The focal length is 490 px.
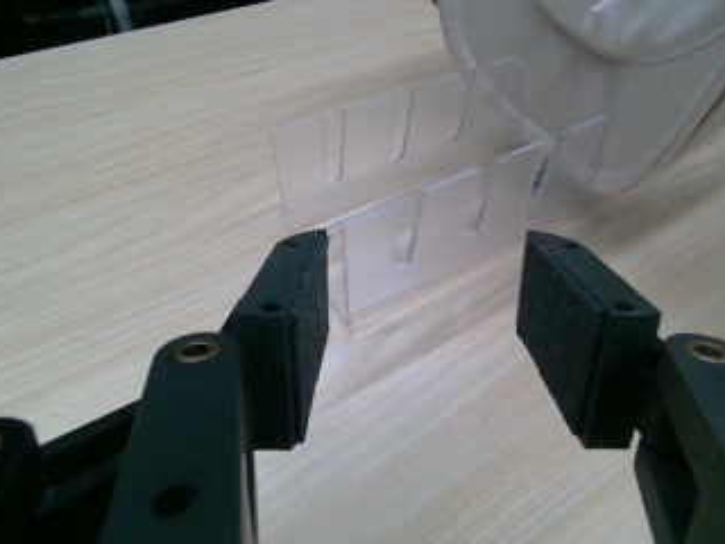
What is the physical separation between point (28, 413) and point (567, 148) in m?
0.257

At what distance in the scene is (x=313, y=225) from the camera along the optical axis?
0.267 m

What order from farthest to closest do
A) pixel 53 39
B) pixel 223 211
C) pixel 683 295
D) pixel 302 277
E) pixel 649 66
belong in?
1. pixel 53 39
2. pixel 223 211
3. pixel 683 295
4. pixel 649 66
5. pixel 302 277

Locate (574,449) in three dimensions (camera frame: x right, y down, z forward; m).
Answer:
(0.086, 0.072, 0.192)

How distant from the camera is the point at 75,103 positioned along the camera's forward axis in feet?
1.149

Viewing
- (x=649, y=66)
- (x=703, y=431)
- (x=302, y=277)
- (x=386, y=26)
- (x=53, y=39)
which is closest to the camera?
(x=703, y=431)

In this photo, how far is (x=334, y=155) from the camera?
250 mm

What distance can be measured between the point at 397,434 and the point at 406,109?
0.157 m

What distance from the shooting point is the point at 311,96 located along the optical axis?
0.355 m

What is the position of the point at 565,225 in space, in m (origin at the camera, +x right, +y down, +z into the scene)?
(0.115, -0.026, 0.272)

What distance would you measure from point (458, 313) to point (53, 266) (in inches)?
8.03

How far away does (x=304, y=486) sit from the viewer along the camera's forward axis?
0.613 feet

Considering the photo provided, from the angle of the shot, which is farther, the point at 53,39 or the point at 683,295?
the point at 53,39

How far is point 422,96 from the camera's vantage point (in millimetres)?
244

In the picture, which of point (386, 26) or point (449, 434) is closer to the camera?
point (449, 434)

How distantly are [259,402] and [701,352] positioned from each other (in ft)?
0.228

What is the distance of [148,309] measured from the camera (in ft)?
0.784

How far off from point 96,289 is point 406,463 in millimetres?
170

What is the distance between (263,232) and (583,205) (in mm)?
180

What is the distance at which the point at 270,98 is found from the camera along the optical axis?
1.159ft

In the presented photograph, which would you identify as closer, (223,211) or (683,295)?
(683,295)

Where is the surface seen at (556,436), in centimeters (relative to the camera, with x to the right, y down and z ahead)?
(8.0, 6.7, 19.6)

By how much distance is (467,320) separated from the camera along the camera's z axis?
233 mm
